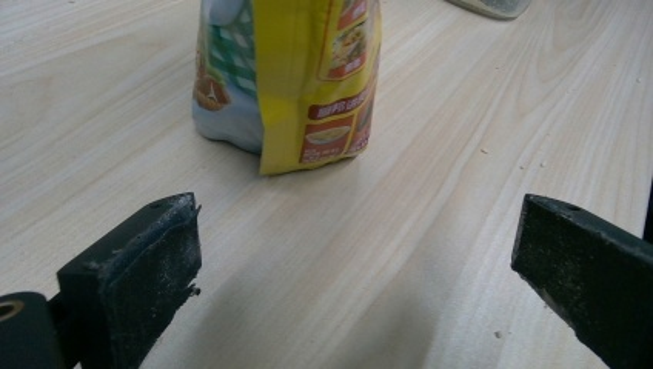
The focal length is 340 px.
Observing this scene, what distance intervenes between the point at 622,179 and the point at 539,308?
9.3cm

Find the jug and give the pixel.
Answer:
[493,5]

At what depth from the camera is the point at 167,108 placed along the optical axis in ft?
0.496

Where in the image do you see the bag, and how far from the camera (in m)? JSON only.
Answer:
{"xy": [298, 76], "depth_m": 0.081}

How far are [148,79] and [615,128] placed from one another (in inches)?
9.76

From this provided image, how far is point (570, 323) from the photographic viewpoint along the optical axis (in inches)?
2.88

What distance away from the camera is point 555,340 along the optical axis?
117mm

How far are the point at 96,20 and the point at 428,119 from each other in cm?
18.4

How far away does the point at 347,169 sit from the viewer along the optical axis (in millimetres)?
146

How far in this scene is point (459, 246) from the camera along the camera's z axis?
132 millimetres

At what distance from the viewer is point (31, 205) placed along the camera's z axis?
0.119 metres

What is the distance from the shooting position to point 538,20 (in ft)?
0.786

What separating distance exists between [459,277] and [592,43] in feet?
0.712

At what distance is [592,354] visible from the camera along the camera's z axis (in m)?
0.116

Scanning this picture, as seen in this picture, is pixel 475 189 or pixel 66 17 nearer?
pixel 475 189

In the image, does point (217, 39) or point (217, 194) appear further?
point (217, 194)

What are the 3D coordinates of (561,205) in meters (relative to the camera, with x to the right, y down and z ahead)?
(0.057, 0.005, 0.081)

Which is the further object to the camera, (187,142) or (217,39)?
(187,142)

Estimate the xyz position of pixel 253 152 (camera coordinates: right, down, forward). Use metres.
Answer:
(-0.031, -0.013, 0.140)
